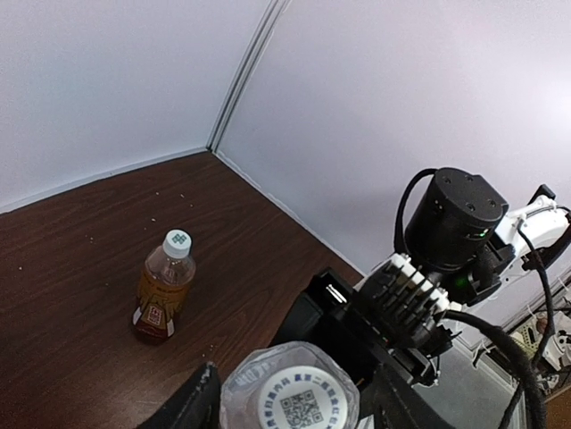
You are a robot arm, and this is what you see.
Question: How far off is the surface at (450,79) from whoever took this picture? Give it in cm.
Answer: 55.5

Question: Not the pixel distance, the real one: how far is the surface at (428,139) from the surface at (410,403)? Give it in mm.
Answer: 672

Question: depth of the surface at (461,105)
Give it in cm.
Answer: 56.3

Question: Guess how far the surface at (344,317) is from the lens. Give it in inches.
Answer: 6.9

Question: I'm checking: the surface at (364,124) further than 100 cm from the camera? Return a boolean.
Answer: False

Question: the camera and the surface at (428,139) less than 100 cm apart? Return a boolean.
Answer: True

